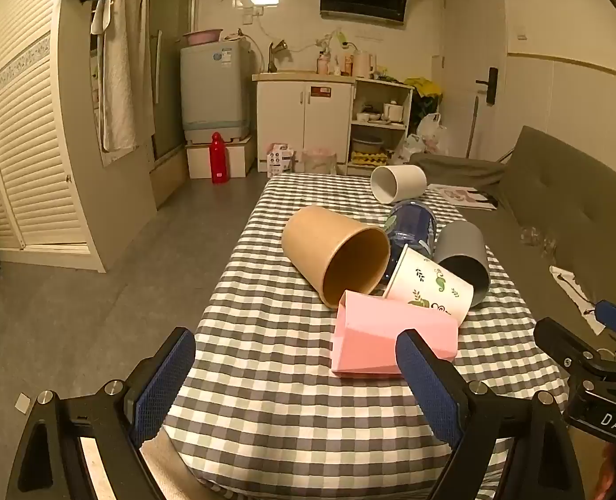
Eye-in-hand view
> Which is closer to the camera if you compare the brown paper cup at (332, 250) and the checked tablecloth at (270, 397)?
the checked tablecloth
> Which is closer to the camera if you compare the grey cup at (465, 253) and the white cup at (398, 182)?
the grey cup
> Which is closer to the camera if you compare the point at (214, 452) and the washing machine at (214, 87)?
the point at (214, 452)
> Which is closer to the camera if you compare the blue bottle at (411, 224) and the point at (210, 99)?
the blue bottle at (411, 224)
